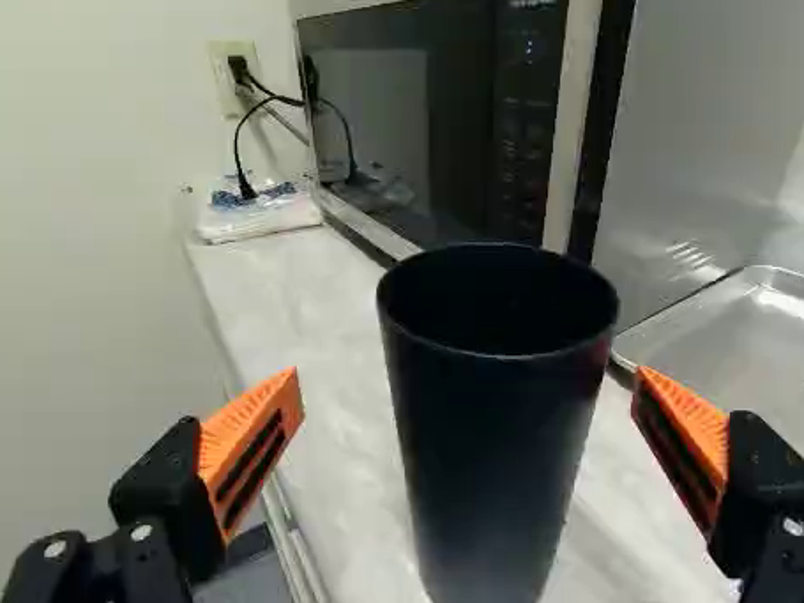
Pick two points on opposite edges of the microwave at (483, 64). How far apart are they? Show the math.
Physical size ~ 62.7 cm
Edge pixels: (290, 6), (789, 157)
Size in the image = sqrt((789 - 290)**2 + (157 - 6)**2) = 521 px
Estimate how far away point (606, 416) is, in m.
0.329
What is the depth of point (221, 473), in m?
0.123
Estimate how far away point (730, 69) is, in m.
0.316
